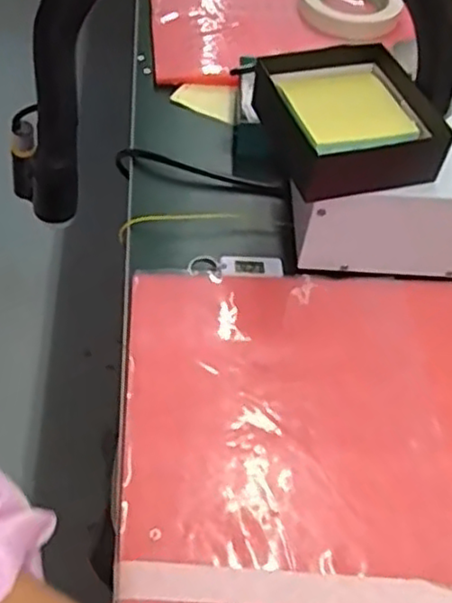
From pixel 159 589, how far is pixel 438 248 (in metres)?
0.303

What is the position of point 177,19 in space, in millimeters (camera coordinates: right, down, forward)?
(-53, -307, 734)

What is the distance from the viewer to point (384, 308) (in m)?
0.506

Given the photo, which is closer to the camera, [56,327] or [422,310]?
[422,310]

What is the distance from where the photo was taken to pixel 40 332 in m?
1.667

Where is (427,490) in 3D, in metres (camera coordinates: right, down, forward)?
(0.121, 0.114, 0.419)

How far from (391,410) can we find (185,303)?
15.8 centimetres

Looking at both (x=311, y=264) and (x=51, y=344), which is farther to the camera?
(x=51, y=344)

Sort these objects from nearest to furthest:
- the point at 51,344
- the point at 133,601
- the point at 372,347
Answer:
the point at 133,601
the point at 372,347
the point at 51,344

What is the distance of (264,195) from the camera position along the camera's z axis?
0.594m

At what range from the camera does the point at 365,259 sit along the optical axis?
1.689 feet

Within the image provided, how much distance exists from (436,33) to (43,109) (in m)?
0.275

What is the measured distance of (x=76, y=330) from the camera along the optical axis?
5.176 ft

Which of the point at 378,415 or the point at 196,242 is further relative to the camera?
the point at 196,242

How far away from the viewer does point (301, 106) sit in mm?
464

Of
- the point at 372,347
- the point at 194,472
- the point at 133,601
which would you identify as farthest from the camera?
the point at 372,347

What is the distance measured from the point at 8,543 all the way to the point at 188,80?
1.600ft

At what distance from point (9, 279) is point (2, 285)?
0.025 meters

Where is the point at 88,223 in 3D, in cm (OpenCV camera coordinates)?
(-33.0, -18.7, 161.9)

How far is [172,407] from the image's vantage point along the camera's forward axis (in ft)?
1.412

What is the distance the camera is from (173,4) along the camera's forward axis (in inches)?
30.29

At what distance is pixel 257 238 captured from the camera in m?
0.560

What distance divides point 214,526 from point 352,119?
0.920 feet
